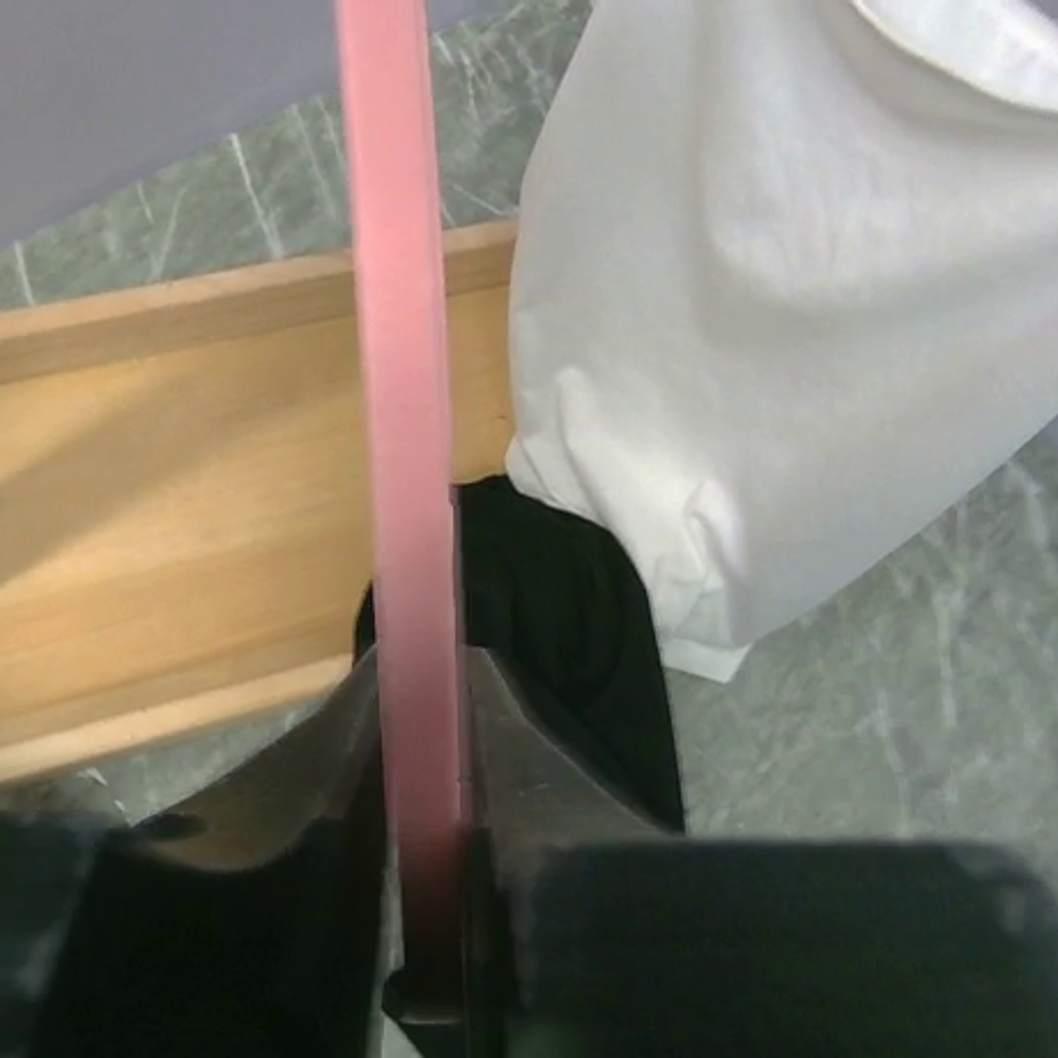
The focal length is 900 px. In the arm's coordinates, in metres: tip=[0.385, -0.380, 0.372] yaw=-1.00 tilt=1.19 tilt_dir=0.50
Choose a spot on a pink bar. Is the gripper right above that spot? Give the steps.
Pink bar: at (382, 33)
Going straight down, the gripper lands at: (353, 785)
Offset right in the image ≈ -0.017 m, ignoring height (the point only appears right of the landing spot because of the viewpoint)
Offset up in the image ≈ 0.033 m
Image right, in the arm's axes = (cos(yaw), sin(yaw)) = (cos(-1.00), sin(-1.00)) = (0.540, -0.841)
Image up, in the arm's axes = (-sin(yaw), cos(yaw)) = (0.841, 0.540)
Move = offset right × image right + offset up × image up = -0.017 × (0.540, -0.841) + 0.033 × (0.841, 0.540) = (0.019, 0.032) m
Target = tip + move = (0.385, -0.380) + (0.019, 0.032) = (0.404, -0.348) m
Length of the move = √(0.019² + 0.032²) = 0.037 m
Lined up (within 0.02 m)? 0.037 ≥ 0.02, so no
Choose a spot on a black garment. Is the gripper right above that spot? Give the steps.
Black garment: at (555, 603)
Going straight down, the gripper lands at: (353, 785)
Offset right in the image ≈ 0.091 m
Offset up in the image ≈ 0.084 m
Image right, in the arm's axes = (cos(yaw), sin(yaw)) = (cos(-1.00), sin(-1.00)) = (0.540, -0.841)
Image up, in the arm's axes = (-sin(yaw), cos(yaw)) = (0.841, 0.540)
Move = offset right × image right + offset up × image up = 0.091 × (0.540, -0.841) + 0.084 × (0.841, 0.540) = (0.120, -0.031) m
Target = tip + move = (0.385, -0.380) + (0.120, -0.031) = (0.505, -0.411) m
Length of the move = √(0.120² + (-0.031)²) = 0.124 m
Lined up (within 0.02 m)? 0.124 ≥ 0.02, so no
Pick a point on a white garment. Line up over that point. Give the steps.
White garment: at (842, 240)
Going straight down, the gripper lands at: (353, 785)
Offset right in the image ≈ 0.152 m
Offset up in the image ≈ 0.173 m
Image right, in the arm's axes = (cos(yaw), sin(yaw)) = (cos(-1.00), sin(-1.00)) = (0.540, -0.841)
Image up, in the arm's axes = (-sin(yaw), cos(yaw)) = (0.841, 0.540)
Move = offset right × image right + offset up × image up = 0.152 × (0.540, -0.841) + 0.173 × (0.841, 0.540) = (0.228, -0.034) m
Target = tip + move = (0.385, -0.380) + (0.228, -0.034) = (0.613, -0.414) m
Length of the move = √(0.228² + (-0.034)²) = 0.231 m
Lined up to begin with (within 0.02 m)? 0.231 ≥ 0.02, so no
